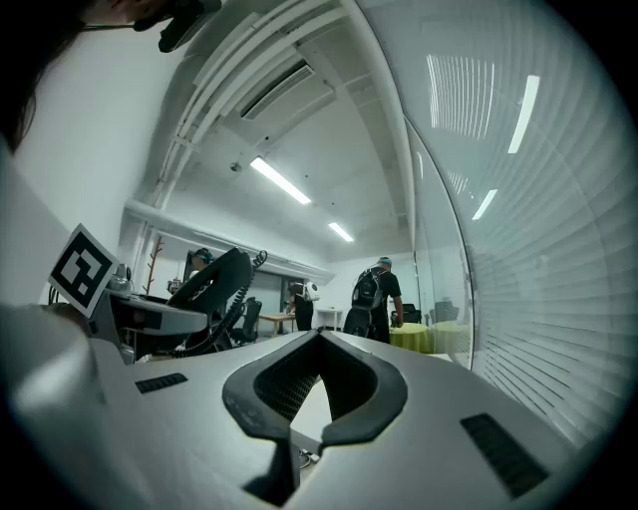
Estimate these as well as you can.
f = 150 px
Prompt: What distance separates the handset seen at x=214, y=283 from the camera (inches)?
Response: 7 inches

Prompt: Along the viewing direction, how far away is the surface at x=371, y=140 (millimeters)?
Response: 2098 millimeters

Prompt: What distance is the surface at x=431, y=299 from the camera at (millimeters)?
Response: 1531 millimeters

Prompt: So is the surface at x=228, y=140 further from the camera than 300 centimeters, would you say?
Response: nope

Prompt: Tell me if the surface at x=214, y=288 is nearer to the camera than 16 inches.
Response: yep

